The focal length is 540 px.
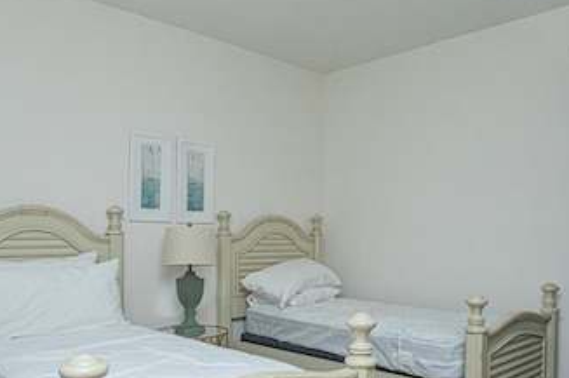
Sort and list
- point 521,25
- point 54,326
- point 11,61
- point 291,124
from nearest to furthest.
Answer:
point 54,326 → point 11,61 → point 521,25 → point 291,124

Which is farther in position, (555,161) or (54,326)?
(555,161)

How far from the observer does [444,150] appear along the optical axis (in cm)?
392

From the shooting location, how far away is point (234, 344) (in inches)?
146

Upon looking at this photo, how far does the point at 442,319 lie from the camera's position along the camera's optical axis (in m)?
3.21

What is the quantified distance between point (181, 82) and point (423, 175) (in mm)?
1838

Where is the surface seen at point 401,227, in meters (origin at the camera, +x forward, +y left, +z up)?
(4.11, -0.88, -0.30)

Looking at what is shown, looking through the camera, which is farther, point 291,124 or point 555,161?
point 291,124

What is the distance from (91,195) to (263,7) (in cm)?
155

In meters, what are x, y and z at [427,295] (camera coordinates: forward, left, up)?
(3.89, -1.04, -0.78)

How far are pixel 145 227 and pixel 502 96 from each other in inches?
97.7

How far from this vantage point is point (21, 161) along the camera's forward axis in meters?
2.99

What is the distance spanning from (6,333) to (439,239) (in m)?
2.83

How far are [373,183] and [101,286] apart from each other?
2.32 metres

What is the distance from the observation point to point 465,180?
3.79 metres

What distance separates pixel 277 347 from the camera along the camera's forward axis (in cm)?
345

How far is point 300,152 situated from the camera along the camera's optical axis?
15.0 ft

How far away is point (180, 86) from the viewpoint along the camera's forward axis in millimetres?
3771

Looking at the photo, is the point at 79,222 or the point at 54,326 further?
the point at 79,222

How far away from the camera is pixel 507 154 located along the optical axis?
362 cm

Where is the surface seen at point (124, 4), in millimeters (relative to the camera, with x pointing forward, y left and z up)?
(3421, 970, 1093)

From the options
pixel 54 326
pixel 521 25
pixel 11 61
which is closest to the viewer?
pixel 54 326

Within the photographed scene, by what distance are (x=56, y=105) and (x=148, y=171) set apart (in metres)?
0.68
